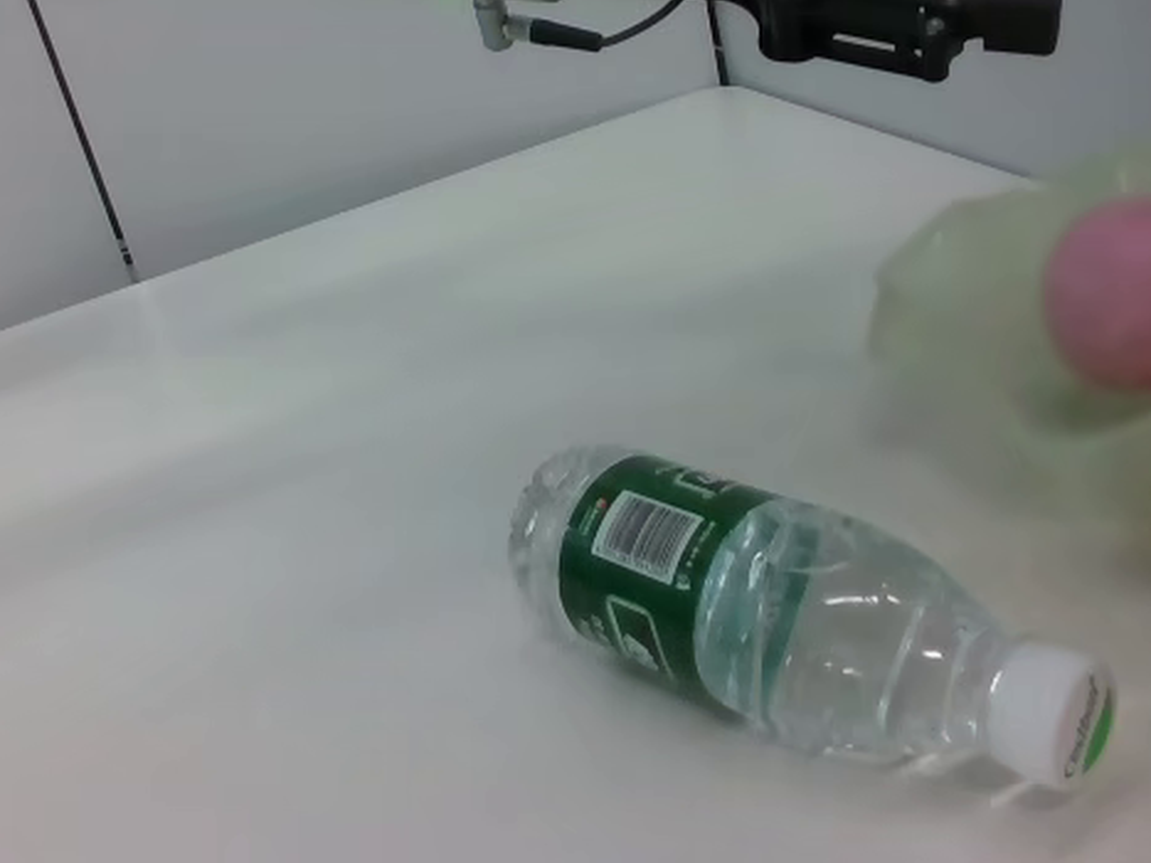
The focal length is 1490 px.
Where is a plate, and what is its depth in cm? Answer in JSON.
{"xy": [974, 297], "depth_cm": 56.5}
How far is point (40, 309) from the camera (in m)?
0.92
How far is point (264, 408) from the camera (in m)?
0.70
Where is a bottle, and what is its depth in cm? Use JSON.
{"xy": [789, 629], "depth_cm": 39.3}
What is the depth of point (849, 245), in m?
0.72
